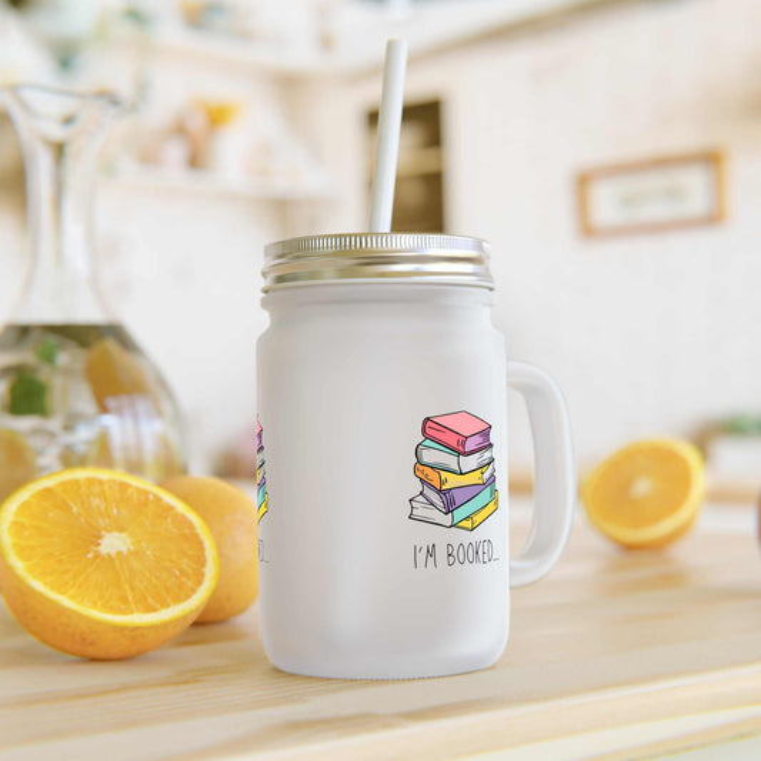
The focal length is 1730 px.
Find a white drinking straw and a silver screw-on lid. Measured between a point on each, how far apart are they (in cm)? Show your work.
White drinking straw: pixel (389, 137), depth ≈ 55.2 cm
Silver screw-on lid: pixel (376, 259), depth ≈ 52.3 cm
Offset in the image plane ≈ 4.1 cm
Depth offset = 55.2 − 52.3 = 2.9 cm
Total distance = √(offset in the image plane² + depth offset²) = √(4.1² + 2.9²) = 5.0 cm
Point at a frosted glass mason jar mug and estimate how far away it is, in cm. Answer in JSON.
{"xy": [394, 460], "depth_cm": 52.8}
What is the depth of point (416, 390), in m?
0.529
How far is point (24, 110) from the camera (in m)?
0.735
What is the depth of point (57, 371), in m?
0.731
